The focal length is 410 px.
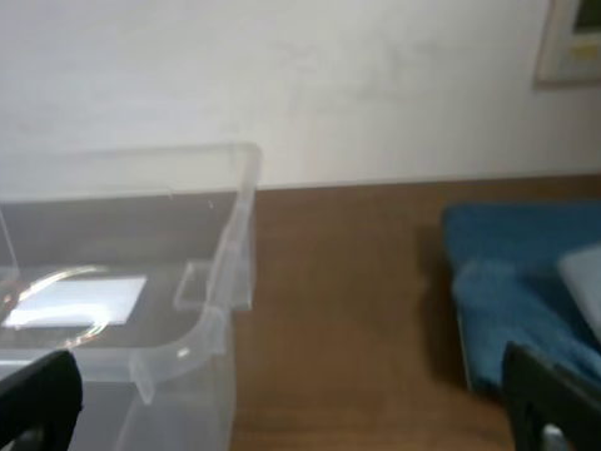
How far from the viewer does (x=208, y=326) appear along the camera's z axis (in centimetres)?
17.8

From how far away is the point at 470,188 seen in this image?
23.79 inches

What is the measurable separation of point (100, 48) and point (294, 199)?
34.1cm

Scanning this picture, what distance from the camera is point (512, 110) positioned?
59.1 centimetres

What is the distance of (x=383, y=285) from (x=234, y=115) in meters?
0.333

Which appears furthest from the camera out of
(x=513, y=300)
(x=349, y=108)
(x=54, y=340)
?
(x=349, y=108)

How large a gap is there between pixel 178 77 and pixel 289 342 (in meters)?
0.407

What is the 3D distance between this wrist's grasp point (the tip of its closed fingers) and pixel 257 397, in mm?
229

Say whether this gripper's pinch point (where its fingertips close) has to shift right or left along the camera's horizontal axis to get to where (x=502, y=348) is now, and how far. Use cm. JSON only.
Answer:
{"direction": "right", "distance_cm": 14.0}

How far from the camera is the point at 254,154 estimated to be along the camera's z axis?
14.46 inches

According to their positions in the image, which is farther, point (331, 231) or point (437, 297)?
point (331, 231)

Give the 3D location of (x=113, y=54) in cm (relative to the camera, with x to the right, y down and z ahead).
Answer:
(-25.8, -23.6, 54.0)

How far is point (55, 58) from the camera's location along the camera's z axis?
0.539 meters

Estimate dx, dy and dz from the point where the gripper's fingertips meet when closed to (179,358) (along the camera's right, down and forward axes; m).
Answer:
(-0.045, 0.022, 0.074)

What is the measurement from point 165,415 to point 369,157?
49.3 cm

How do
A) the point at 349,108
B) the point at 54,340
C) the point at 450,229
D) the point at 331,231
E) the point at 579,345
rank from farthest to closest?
the point at 349,108 → the point at 331,231 → the point at 450,229 → the point at 54,340 → the point at 579,345

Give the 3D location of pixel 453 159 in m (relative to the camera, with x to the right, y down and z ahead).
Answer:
(0.230, -0.099, 0.626)

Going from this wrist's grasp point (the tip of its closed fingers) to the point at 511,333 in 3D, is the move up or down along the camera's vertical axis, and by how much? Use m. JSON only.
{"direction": "down", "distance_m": 0.039}

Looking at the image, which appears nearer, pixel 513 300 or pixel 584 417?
pixel 584 417

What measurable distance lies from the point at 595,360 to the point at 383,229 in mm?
274

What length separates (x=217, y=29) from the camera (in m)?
0.532

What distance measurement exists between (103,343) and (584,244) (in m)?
0.428

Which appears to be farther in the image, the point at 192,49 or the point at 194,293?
the point at 192,49

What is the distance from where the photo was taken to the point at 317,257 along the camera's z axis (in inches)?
18.24

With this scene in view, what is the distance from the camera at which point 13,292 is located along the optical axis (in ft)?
1.357

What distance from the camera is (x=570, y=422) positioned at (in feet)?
0.242

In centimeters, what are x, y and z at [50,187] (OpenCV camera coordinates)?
(-25.8, -4.0, 40.2)
